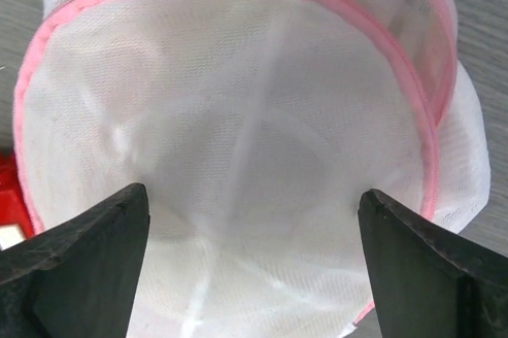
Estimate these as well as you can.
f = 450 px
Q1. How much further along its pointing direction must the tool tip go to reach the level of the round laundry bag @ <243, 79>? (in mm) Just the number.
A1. 16

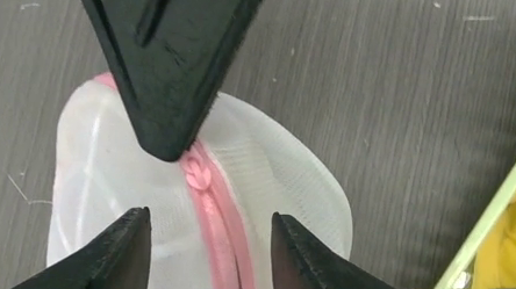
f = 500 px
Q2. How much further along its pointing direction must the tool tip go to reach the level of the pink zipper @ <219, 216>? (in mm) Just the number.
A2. 5

